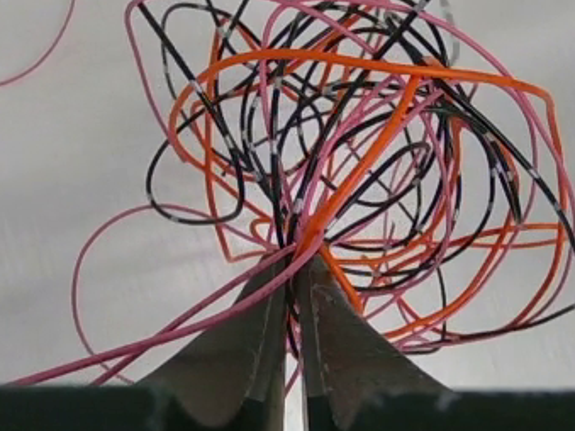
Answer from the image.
(1) camera to the spot at pixel (5, 352) distance pls
Answer in cm. Return JSON.
Solution: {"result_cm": 26.8}
(2) Is the distance from the camera to the spot at pixel (545, 56) greater than the distance to the spot at pixel (94, 41)? Return JSON.
Solution: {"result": true}
(3) Please compute the straight-line distance between the spot at pixel (94, 41) and the spot at pixel (9, 138). Answer in cm. Return JSON.
Solution: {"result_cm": 5.5}
(4) How far does the camera sit from the spot at pixel (9, 138)? Answer in cm. Return JSON.
Solution: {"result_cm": 27.3}
